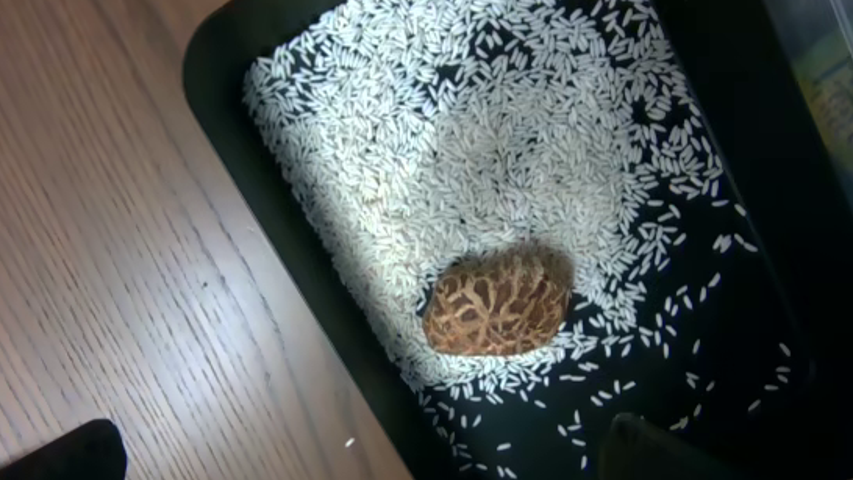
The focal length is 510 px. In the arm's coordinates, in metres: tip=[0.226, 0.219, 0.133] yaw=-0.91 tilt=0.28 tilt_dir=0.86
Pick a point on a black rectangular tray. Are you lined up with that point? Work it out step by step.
Black rectangular tray: at (794, 446)
Spot straight below the gripper: (378, 285)
Offset right in the picture ≈ 0.185 m
Offset up in the picture ≈ -0.067 m
Picture right, in the arm's axes = (cos(yaw), sin(yaw)) = (cos(-0.91), sin(-0.91)) = (0.614, -0.790)
Picture up, in the arm's axes = (-sin(yaw), cos(yaw)) = (0.790, 0.614)
Move = offset right * picture right + offset up * picture up = 0.185 * (0.614, -0.790) + (-0.067) * (0.790, 0.614) = (0.061, -0.187) m
Target = tip + move = (0.226, 0.219) + (0.061, -0.187) = (0.287, 0.032) m
Length of the move = sqrt(0.061^2 + (-0.187)^2) = 0.197 m
Lined up (within 0.02 m)? 0.197 >= 0.02, so no
